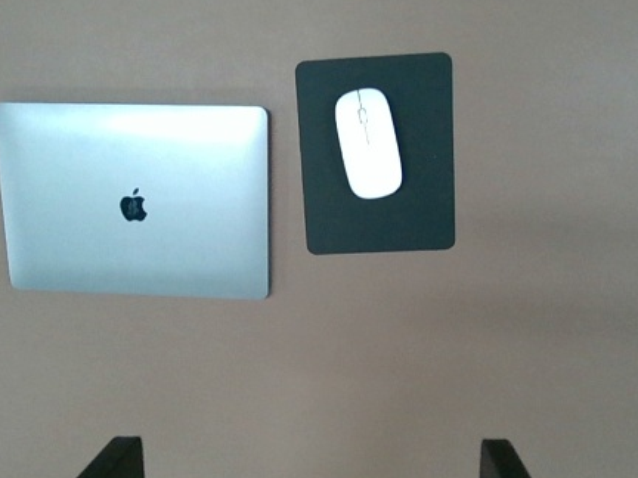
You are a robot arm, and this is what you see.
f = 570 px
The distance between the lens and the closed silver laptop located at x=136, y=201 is 0.646 m.
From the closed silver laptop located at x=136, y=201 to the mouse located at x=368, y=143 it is 0.265 m.
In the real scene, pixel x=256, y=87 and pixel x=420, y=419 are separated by 0.422 m, point to point.
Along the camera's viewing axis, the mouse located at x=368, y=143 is 0.591 m out.
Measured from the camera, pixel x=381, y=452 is 0.678 m away.
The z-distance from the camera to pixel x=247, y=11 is 0.605 m.
